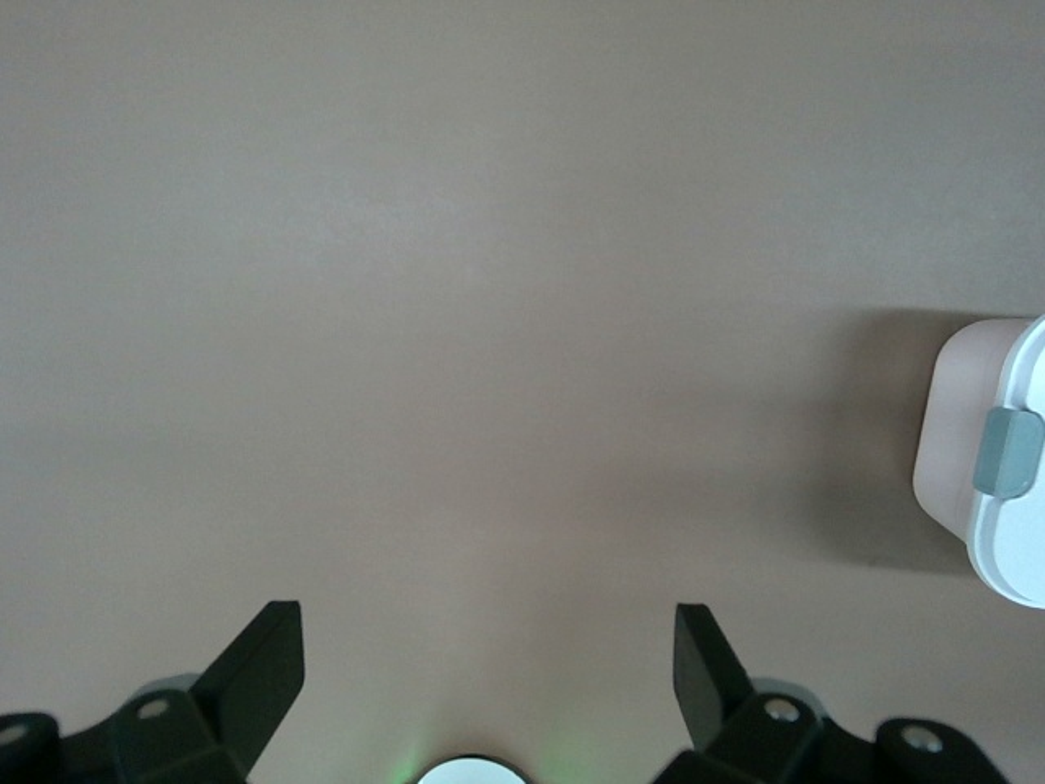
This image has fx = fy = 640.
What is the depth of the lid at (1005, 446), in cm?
49.7
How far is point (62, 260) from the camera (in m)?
0.620
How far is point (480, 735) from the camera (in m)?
0.693
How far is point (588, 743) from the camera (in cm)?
68.9
